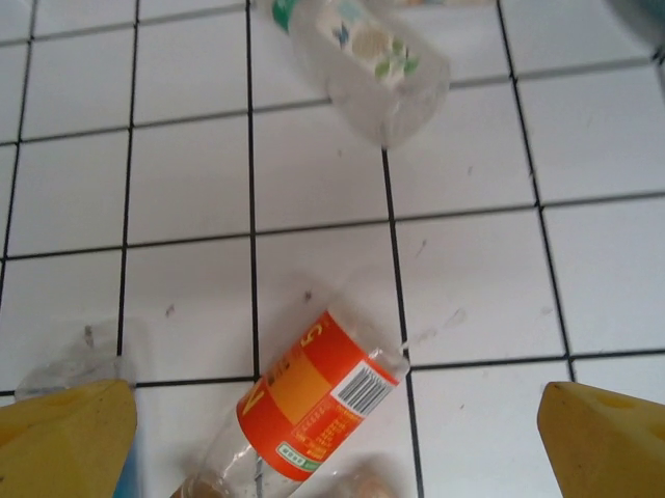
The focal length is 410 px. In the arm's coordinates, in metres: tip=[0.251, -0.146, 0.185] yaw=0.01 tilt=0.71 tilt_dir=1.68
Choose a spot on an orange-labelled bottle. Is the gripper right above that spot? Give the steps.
Orange-labelled bottle: at (317, 399)
Spot straight below the gripper: (353, 374)
Error right in the image ~ -0.018 m
Error up in the image ~ -0.013 m
Image right, in the arm's axes = (cos(yaw), sin(yaw)) = (cos(0.01), sin(0.01)) = (1.000, 0.010)
Image up, in the arm's axes = (-sin(yaw), cos(yaw)) = (-0.010, 1.000)
Move = error right * image right + error up * image up = -0.018 * (1.000, 0.010) + (-0.013) * (-0.010, 1.000) = (-0.018, -0.013) m
Target = tip + move = (0.251, -0.146) + (-0.018, -0.013) = (0.233, -0.159) m
Length of the move = sqrt((-0.018)**2 + (-0.013)**2) = 0.022 m
Lined up (within 0.02 m)? 0.022 >= 0.02, so no
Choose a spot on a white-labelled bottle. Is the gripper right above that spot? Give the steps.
White-labelled bottle: at (364, 52)
Spot straight below the gripper: (353, 374)
Error right in the image ~ 0.008 m
Error up in the image ~ 0.191 m
Image right, in the arm's axes = (cos(yaw), sin(yaw)) = (cos(0.01), sin(0.01)) = (1.000, 0.010)
Image up, in the arm's axes = (-sin(yaw), cos(yaw)) = (-0.010, 1.000)
Move = error right * image right + error up * image up = 0.008 * (1.000, 0.010) + 0.191 * (-0.010, 1.000) = (0.006, 0.191) m
Target = tip + move = (0.251, -0.146) + (0.006, 0.191) = (0.257, 0.045) m
Length of the move = sqrt(0.006**2 + 0.191**2) = 0.191 m
Lined up (within 0.02 m)? 0.191 >= 0.02, so no
